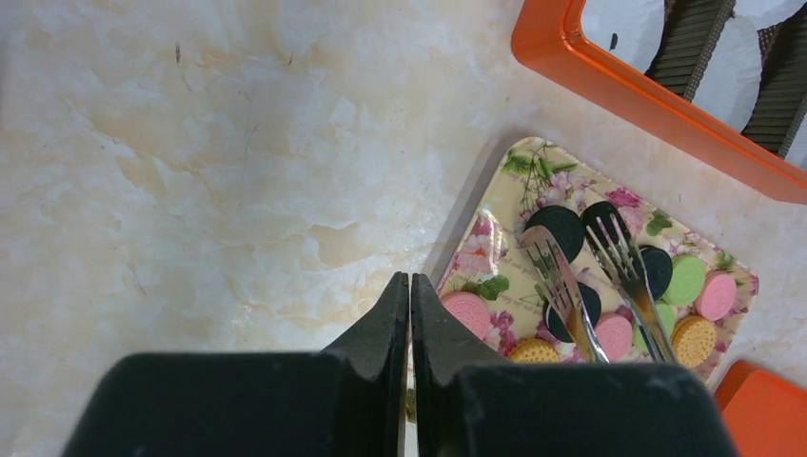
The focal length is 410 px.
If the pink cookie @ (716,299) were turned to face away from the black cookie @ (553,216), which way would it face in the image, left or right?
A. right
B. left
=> A. right
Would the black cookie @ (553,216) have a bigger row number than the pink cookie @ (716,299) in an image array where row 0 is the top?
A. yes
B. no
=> B. no
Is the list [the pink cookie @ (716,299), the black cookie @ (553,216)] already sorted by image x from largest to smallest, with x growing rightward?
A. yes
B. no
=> A. yes
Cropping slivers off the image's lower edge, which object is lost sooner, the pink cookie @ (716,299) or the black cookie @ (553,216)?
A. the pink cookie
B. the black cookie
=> A. the pink cookie
